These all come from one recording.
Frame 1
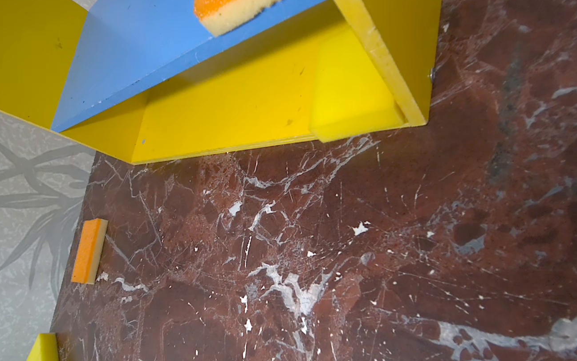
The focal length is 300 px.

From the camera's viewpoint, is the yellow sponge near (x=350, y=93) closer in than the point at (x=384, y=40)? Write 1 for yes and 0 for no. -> 0
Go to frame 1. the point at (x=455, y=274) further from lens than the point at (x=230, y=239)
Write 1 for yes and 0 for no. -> 0
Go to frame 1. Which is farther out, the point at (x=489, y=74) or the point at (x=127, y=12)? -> The point at (x=127, y=12).
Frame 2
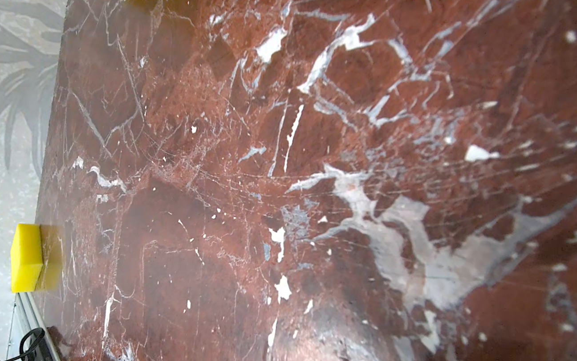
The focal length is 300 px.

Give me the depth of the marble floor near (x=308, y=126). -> 15.1 cm.
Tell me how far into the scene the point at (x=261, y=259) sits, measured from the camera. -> 15.7 cm.
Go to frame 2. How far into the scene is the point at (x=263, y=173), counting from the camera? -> 16.5 cm.
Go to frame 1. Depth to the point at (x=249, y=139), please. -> 35.5 cm.
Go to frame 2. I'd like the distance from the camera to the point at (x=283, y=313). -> 14.2 cm.
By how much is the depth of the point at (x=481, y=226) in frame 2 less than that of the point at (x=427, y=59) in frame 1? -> 14.3 cm.
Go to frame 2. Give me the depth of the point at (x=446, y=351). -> 10.0 cm.
